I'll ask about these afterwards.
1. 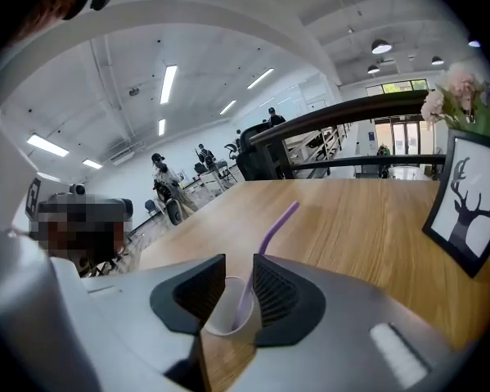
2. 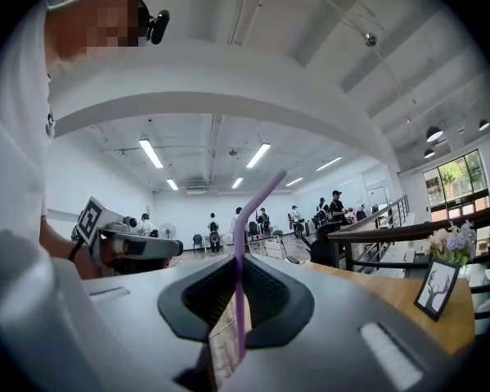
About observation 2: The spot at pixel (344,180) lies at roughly 4.52m from the camera.
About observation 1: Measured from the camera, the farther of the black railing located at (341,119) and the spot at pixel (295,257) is the black railing located at (341,119).
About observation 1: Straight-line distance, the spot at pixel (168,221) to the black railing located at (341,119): 4.30m.
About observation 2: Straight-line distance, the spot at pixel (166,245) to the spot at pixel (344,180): 6.27m.
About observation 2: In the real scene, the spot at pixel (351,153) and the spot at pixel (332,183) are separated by 1.59m, point to point.
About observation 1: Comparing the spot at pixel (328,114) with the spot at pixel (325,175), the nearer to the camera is the spot at pixel (328,114).
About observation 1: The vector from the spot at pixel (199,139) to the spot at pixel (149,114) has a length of 2.42m.
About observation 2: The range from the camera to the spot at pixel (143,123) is 2.01m.
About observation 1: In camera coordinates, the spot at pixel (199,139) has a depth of 5.32m.
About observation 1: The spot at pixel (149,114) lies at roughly 3.19m from the camera.
